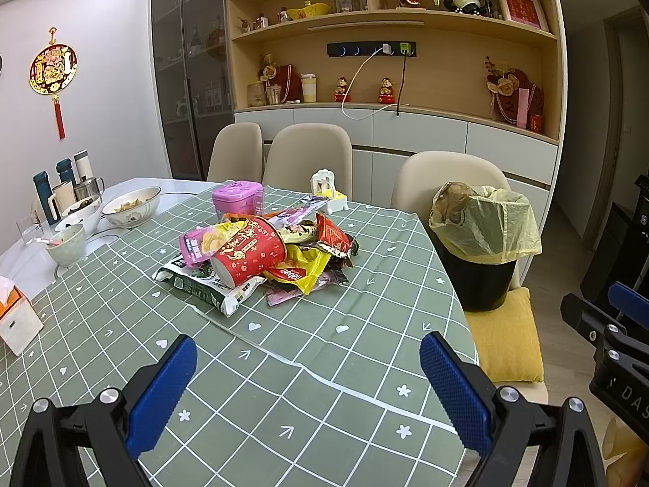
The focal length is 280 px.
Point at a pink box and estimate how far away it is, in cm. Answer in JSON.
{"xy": [237, 199], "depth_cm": 46.8}
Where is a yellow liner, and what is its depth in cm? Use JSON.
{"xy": [483, 244], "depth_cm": 49.8}
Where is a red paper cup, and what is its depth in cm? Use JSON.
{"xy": [249, 256], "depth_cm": 34.5}
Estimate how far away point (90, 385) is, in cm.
24.8
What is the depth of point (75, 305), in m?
0.373
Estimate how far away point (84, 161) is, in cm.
81.5
